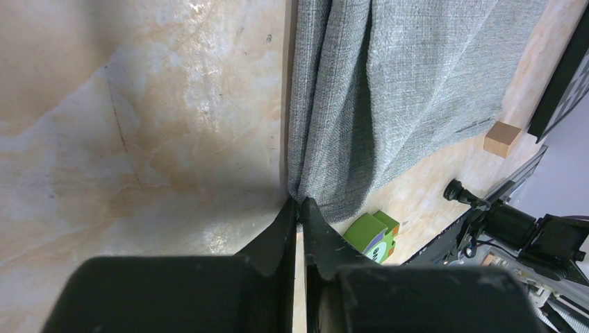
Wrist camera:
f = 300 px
how far is the cloth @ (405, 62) off the gripper centerline, left or right, in m? Number only. Positive means right. Answer: +0.05
how far is the small tan wooden cube off the gripper centerline, left or right, in m? Number only. Use signs: + is right. Answer: +0.22
Quick check: fingertips to the small tan wooden cube, along the approach axis, how far, in m? Number only. Answer: 0.15
How far past the fingertips, in the pointing direction, is the cloth, in m? Number only. Answer: 0.05
